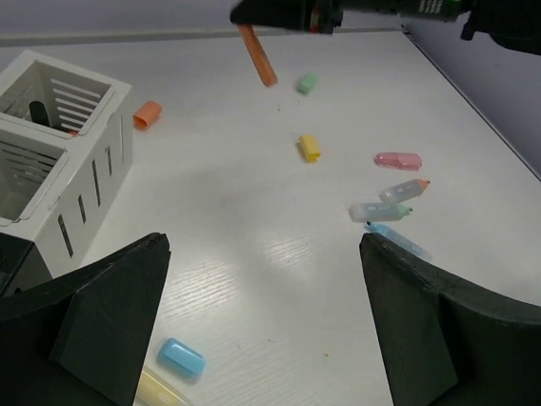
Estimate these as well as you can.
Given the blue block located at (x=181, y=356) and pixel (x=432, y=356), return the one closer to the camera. Pixel (x=432, y=356)
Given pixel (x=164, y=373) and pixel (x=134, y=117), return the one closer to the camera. Pixel (x=164, y=373)
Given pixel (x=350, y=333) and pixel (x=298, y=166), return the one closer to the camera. Pixel (x=350, y=333)
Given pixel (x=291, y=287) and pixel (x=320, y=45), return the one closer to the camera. Pixel (x=291, y=287)
